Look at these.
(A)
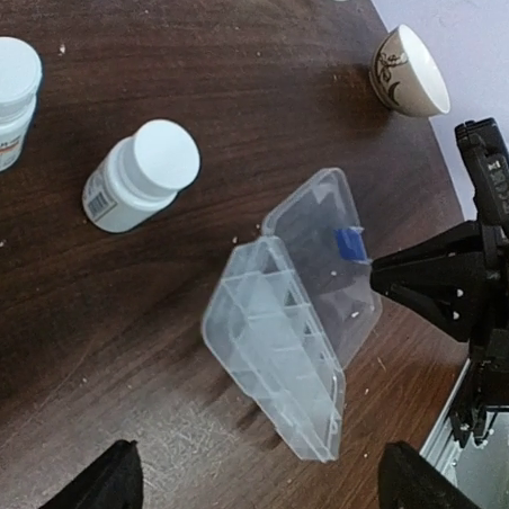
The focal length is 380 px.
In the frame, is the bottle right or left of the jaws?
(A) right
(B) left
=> B
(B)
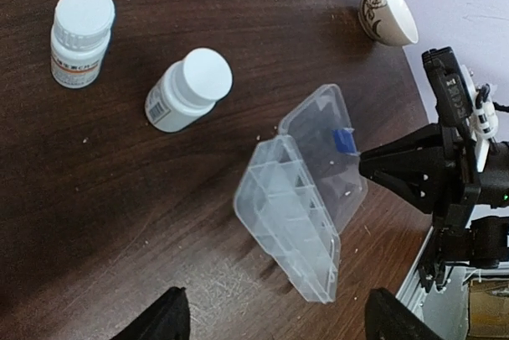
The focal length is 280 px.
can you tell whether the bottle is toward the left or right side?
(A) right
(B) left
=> B
